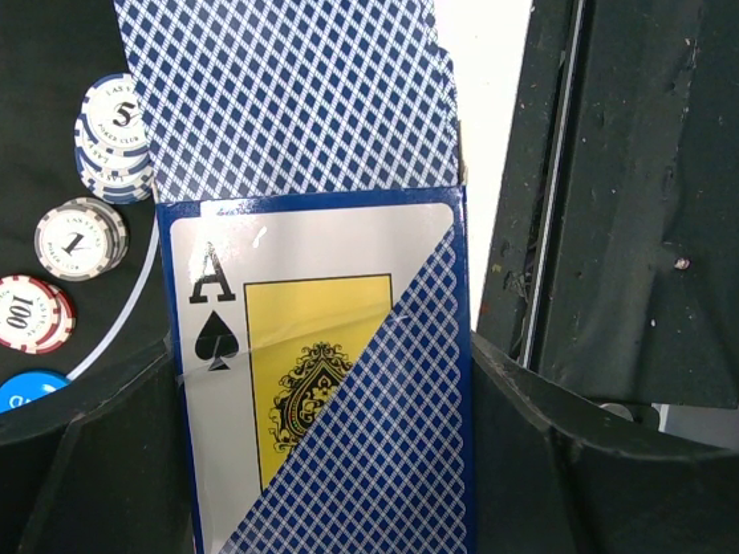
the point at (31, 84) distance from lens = 26.5 cm
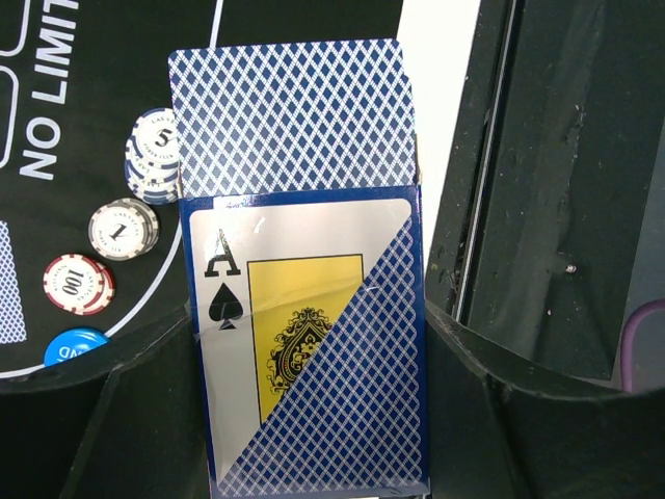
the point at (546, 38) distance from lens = 31.3 cm
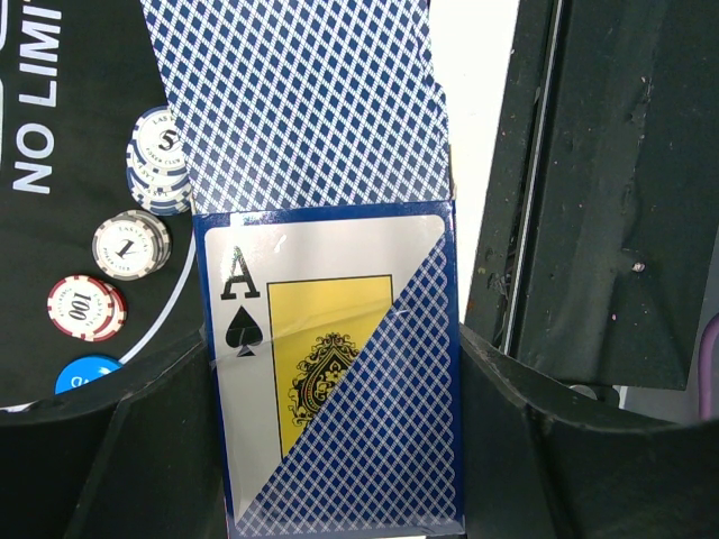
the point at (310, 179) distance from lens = 10.8 cm
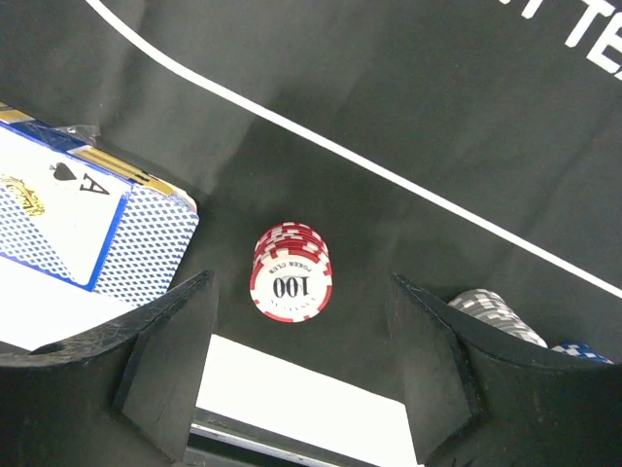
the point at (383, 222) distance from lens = 21.0 cm
